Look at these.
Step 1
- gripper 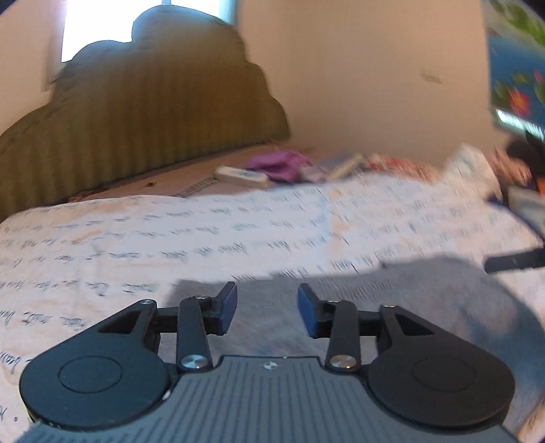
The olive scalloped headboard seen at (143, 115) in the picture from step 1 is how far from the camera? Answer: Roughly 32.7 inches.
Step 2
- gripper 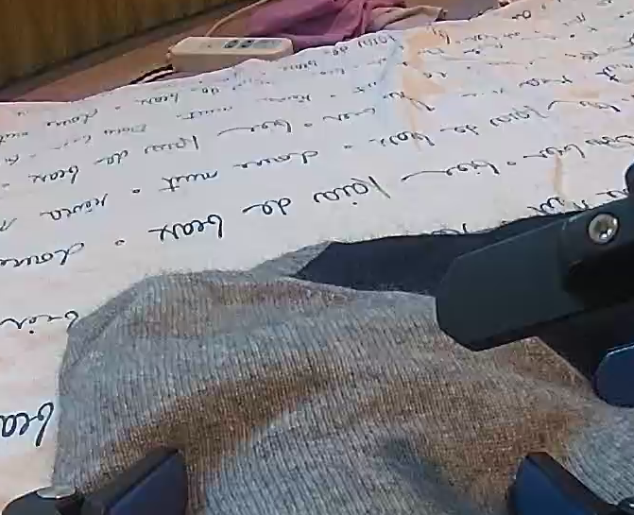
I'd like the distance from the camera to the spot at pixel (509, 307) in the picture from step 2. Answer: Roughly 5.7 inches.
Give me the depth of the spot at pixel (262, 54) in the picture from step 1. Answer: Roughly 57.8 inches.
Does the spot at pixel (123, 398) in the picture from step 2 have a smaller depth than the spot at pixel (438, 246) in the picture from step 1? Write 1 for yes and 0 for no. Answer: 1
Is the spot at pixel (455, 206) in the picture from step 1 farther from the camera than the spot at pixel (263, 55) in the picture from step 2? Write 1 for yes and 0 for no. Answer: 0
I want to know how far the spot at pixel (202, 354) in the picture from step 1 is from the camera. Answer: Roughly 2.5 inches.
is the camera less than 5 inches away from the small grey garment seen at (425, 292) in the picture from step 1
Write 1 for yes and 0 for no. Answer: 0
